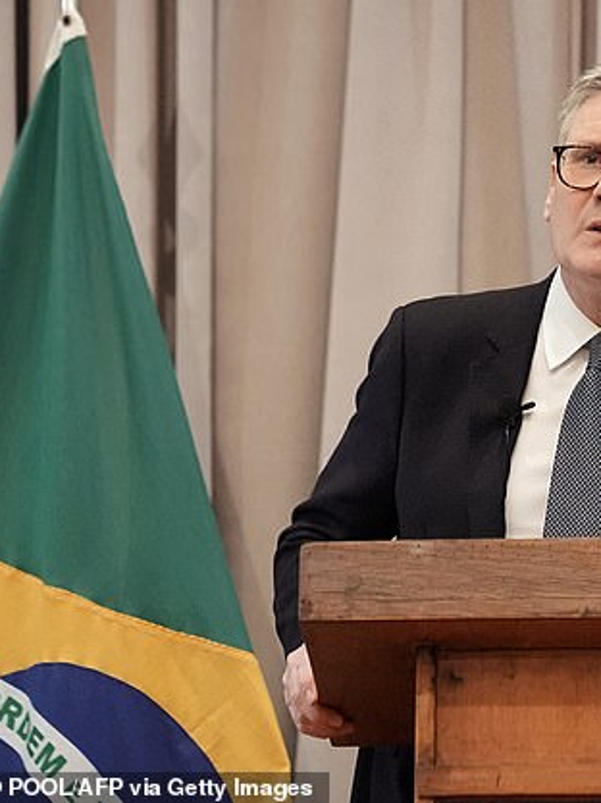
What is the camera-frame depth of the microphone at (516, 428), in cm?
502.7
